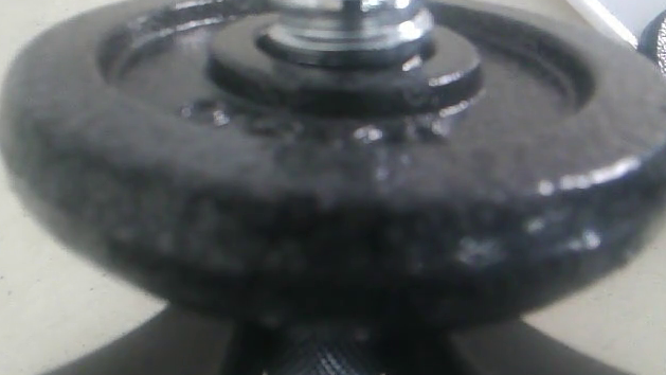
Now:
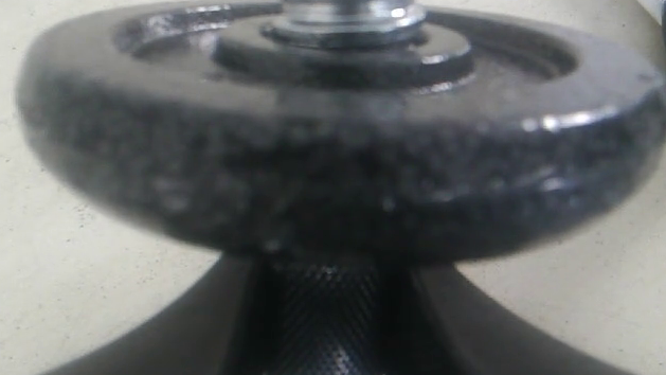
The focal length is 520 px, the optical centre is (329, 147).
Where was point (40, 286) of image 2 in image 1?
[65, 332]
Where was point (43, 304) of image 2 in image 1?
[68, 349]
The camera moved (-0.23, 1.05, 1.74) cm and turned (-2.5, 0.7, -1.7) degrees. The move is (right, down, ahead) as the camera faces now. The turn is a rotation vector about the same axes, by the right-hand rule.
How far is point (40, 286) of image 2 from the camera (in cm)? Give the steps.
Same point in image 1: (65, 332)
Lens distortion: small
Without the rotation = (65, 332) rotated by (2.5, -0.7, 1.7) degrees = (56, 300)
Shift in x = 56 - 40 = 16 px
Pixels from centre = 56 - 329 = -273 px
Depth = (focal length * move right - pixels from centre * move ahead) / shift = (520 * (-0.23) - (-273) * 1.74) / 16 = (-119.6 - (-475.02)) / 16 = 355.42 / 16 = 22.2 cm
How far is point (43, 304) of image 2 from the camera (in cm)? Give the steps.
Same point in image 1: (68, 349)
Lens distortion: small
Without the rotation = (68, 349) rotated by (2.5, -0.7, 1.7) degrees = (59, 317)
Shift in x = 59 - 43 = 16 px
Pixels from centre = 59 - 329 = -270 px
Depth = (focal length * move right - pixels from centre * move ahead) / shift = (520 * (-0.23) - (-270) * 1.74) / 16 = (-119.6 - (-469.8)) / 16 = 350.2 / 16 = 21.9 cm
